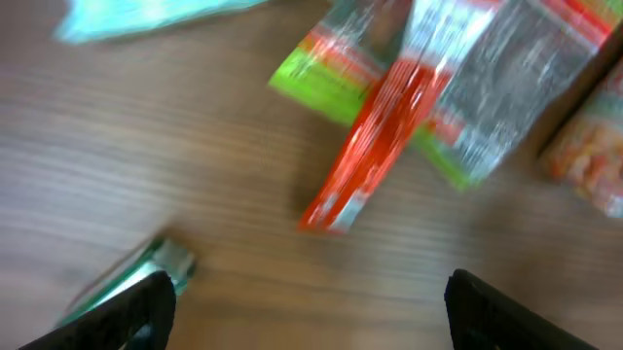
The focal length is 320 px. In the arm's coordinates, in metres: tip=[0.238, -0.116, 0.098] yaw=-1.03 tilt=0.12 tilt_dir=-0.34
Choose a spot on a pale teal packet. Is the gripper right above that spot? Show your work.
Pale teal packet: at (100, 19)
Going straight down, the gripper lands at: (294, 164)
Error right in the picture ≈ -0.088 m
Error up in the picture ≈ 0.080 m
Picture right, in the arm's axes = (cos(yaw), sin(yaw)) = (cos(-1.03), sin(-1.03)) = (0.515, -0.857)
Picture up, in the arm's axes = (-sin(yaw), cos(yaw)) = (0.857, 0.515)
Move = error right × picture right + error up × picture up = -0.088 × (0.515, -0.857) + 0.080 × (0.857, 0.515) = (0.023, 0.117) m
Target = tip + move = (0.238, -0.116) + (0.023, 0.117) = (0.261, 0.001) m
Length of the move = √(0.023² + 0.117²) = 0.119 m
Lined up (within 0.02 m)? 0.119 ≥ 0.02, so no
